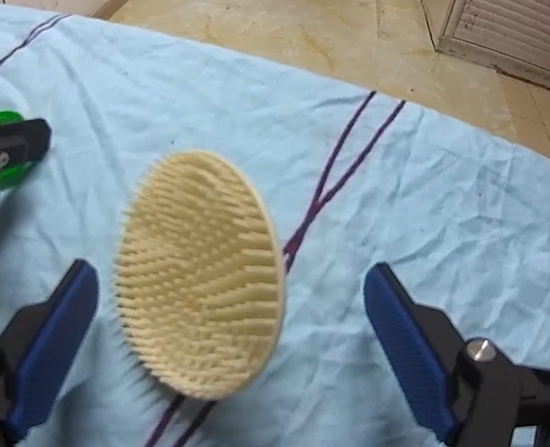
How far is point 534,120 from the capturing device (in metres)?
1.43

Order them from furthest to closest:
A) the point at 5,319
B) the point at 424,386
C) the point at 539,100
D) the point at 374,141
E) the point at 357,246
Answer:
the point at 539,100
the point at 374,141
the point at 357,246
the point at 5,319
the point at 424,386

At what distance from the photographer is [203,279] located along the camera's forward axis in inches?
4.25

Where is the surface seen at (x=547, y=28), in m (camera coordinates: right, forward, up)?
(1.251, 1.349, 0.794)

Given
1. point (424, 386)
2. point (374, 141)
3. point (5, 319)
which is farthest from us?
point (374, 141)

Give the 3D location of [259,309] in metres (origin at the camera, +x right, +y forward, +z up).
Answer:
(-0.003, 0.093, -0.020)

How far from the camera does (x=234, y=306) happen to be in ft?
0.32

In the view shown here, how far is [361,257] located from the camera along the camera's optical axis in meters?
0.15

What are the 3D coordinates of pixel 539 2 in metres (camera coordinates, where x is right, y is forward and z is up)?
(1.170, 1.270, 0.871)

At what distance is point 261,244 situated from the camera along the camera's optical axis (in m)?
0.10

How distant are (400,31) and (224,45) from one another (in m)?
0.84

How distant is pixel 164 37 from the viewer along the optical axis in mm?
212

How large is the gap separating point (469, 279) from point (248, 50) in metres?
1.50

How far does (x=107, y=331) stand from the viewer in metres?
0.12

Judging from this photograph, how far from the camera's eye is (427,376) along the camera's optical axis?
0.08 m

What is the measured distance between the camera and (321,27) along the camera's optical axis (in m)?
1.61

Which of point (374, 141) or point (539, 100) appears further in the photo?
point (539, 100)

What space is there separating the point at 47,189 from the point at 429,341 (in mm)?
149

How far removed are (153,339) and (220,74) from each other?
13.8 centimetres

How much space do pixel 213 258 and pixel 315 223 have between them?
5.8cm

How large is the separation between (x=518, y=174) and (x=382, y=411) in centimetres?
13.1

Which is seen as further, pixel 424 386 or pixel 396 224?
pixel 396 224
